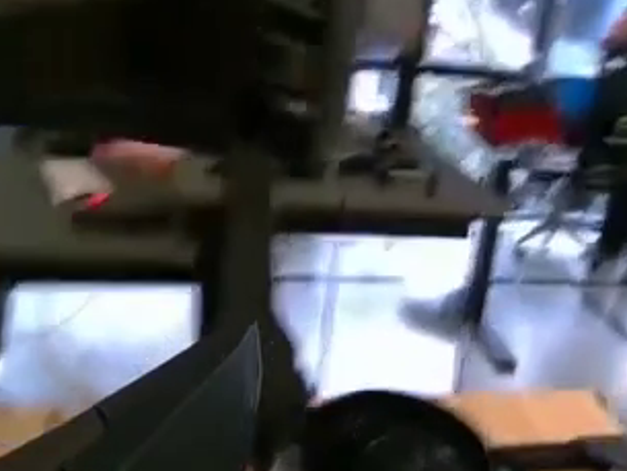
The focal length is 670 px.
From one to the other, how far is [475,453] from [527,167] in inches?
95.04

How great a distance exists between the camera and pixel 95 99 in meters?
0.159

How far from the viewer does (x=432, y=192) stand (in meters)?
0.965

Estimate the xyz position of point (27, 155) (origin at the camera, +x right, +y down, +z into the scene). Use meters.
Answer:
(-0.470, -0.134, 1.180)

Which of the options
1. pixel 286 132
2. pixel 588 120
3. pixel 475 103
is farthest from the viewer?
pixel 475 103

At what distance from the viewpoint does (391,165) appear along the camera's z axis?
1.024m

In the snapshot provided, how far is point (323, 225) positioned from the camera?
2.958 feet

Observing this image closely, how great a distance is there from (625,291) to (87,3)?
333.4 centimetres

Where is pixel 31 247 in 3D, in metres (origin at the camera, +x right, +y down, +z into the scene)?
(-0.336, 0.015, 0.857)

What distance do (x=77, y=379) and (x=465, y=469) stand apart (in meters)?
2.034

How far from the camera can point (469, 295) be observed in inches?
100.28

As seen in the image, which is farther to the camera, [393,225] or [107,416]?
[393,225]

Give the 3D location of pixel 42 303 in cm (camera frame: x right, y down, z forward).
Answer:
(-91.5, 23.2, 241.9)

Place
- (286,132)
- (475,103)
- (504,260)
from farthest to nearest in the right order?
(504,260) → (475,103) → (286,132)

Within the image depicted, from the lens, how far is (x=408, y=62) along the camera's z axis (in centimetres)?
131.0

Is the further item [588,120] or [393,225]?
[588,120]

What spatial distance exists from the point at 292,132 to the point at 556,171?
7.610ft

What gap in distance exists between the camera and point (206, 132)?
0.171 m

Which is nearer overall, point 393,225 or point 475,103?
point 393,225

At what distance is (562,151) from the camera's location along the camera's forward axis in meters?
2.407

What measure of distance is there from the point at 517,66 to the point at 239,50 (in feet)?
11.631

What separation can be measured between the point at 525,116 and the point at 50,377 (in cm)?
195.5

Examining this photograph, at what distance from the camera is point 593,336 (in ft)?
8.683
